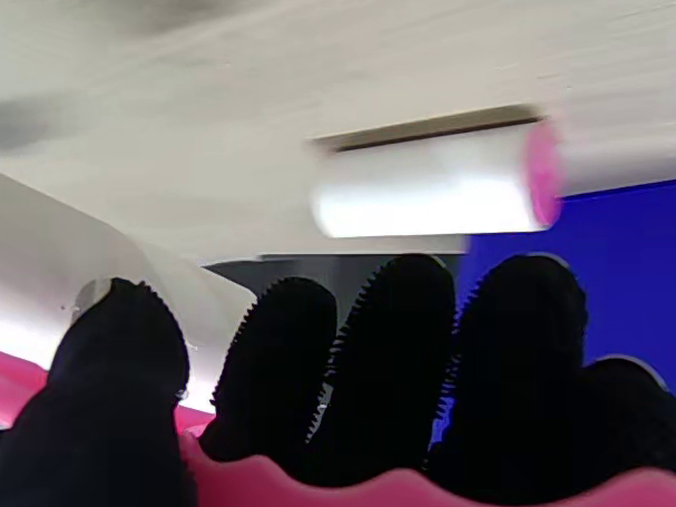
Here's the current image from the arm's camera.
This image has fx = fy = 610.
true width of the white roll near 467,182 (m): 0.041
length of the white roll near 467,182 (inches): 4.3
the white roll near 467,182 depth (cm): 24.5
